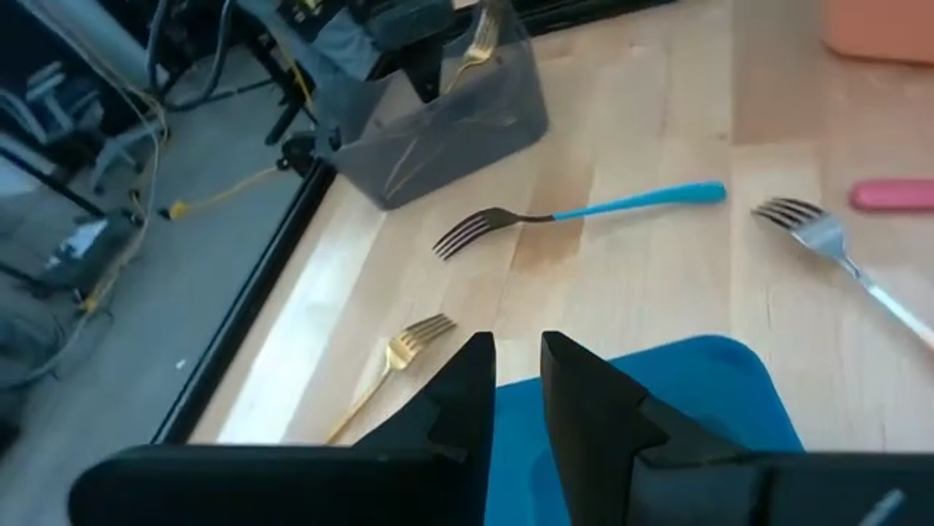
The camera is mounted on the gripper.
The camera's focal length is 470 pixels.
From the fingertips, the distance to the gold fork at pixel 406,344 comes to 0.221m.
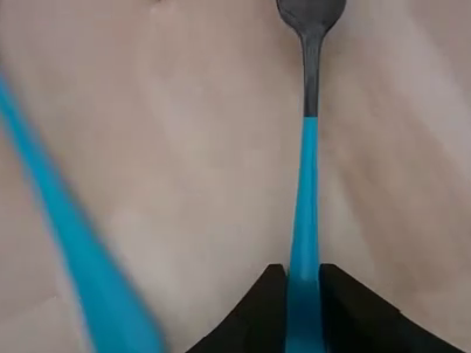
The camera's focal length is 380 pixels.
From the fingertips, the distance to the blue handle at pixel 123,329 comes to 0.053m.
